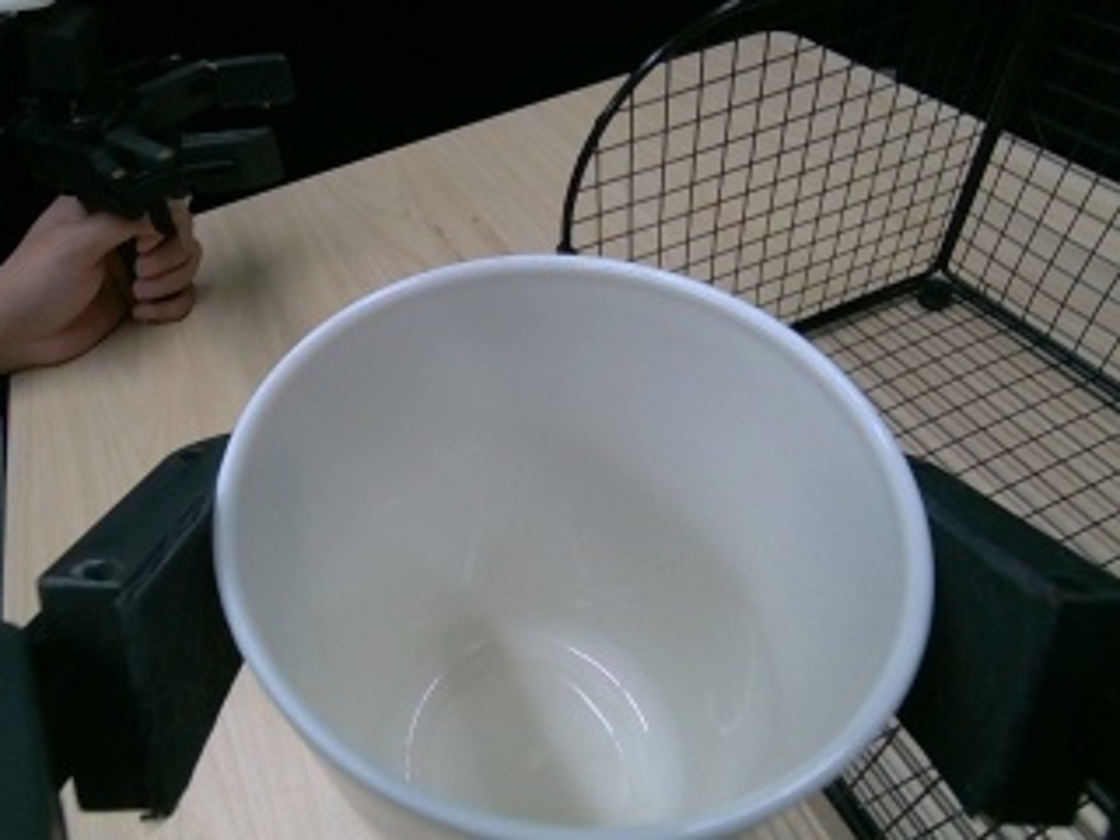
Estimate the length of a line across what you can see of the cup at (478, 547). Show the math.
Real size ≈ 6.5 cm
Endpoints: (218, 547), (929, 547)
Size in the image = 929 − 218 = 711 px
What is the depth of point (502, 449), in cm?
10.1
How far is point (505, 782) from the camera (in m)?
0.113
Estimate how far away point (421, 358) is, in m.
0.089
